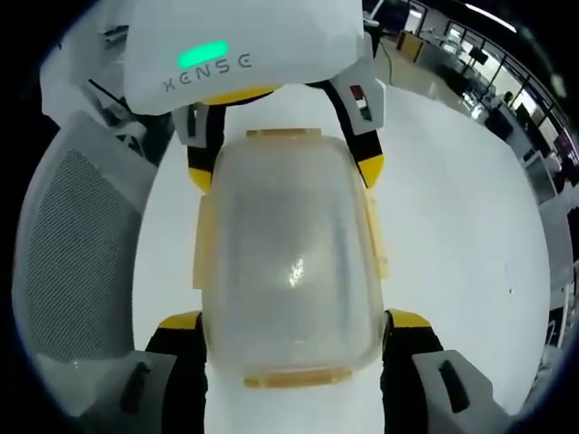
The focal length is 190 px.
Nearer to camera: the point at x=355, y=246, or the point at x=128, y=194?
The point at x=355, y=246.
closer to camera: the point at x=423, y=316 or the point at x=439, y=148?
The point at x=423, y=316.
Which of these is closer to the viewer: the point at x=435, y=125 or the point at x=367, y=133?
The point at x=367, y=133.
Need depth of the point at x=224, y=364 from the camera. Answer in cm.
About 9.0 cm.
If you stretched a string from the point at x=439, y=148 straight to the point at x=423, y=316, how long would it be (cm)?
About 28.5 cm.
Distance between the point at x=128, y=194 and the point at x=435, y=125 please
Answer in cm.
About 56.3 cm.
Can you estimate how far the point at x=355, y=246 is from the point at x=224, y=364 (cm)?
About 11.4 cm.
